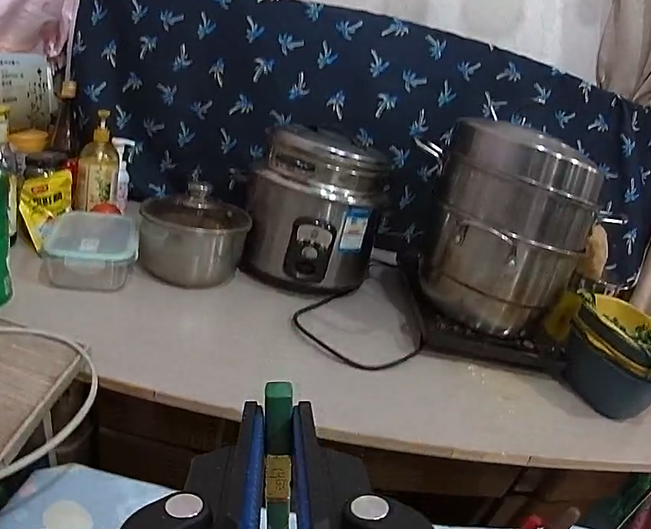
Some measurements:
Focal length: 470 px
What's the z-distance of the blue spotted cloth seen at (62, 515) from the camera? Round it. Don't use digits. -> Thirteen inches.
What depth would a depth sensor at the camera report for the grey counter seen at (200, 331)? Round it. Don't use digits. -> Twenty-five inches.
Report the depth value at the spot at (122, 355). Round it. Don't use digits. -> Twenty-one inches.
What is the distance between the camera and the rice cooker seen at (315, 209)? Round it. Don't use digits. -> Twenty-nine inches.
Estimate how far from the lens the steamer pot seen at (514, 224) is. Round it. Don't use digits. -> Twenty-six inches.
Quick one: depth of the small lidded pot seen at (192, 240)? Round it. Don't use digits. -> Twenty-eight inches.
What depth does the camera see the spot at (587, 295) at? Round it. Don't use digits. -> Twenty-nine inches.
